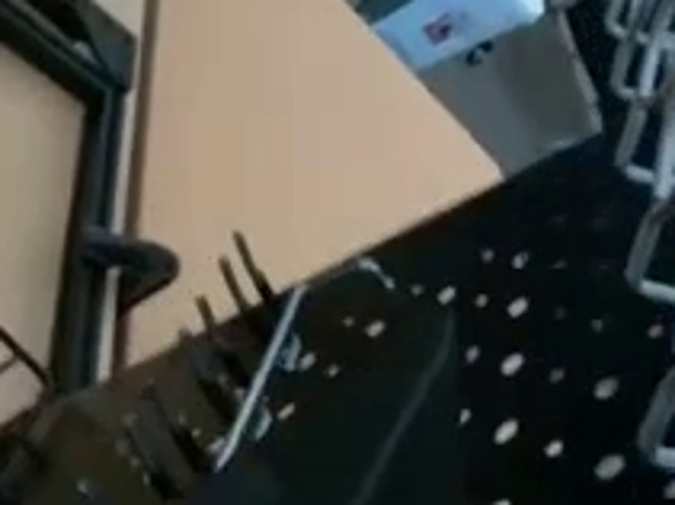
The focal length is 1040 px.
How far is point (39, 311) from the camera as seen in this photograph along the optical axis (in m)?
0.638

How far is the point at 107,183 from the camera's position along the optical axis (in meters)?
0.719

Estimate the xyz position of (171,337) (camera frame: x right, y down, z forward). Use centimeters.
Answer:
(-10.7, 5.5, 72.3)

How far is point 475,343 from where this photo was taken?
0.997ft

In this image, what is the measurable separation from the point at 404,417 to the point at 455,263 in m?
0.259

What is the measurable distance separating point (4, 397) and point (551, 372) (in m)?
0.390

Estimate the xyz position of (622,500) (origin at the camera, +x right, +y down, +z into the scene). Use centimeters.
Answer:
(6.6, 5.7, 23.6)

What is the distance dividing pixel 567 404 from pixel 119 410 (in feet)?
0.692

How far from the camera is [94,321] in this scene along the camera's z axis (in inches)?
25.72

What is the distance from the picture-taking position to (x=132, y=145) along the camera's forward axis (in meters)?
0.797

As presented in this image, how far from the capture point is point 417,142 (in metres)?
1.332

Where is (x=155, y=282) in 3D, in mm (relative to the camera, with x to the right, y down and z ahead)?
(-114, 19, 701)

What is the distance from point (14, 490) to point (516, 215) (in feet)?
0.739

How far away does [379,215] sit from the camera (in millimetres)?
1121

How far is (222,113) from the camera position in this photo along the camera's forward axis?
0.934m

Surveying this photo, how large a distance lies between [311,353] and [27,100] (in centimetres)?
42.1

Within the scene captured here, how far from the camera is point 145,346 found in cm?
69.4

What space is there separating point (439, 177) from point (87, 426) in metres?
0.955
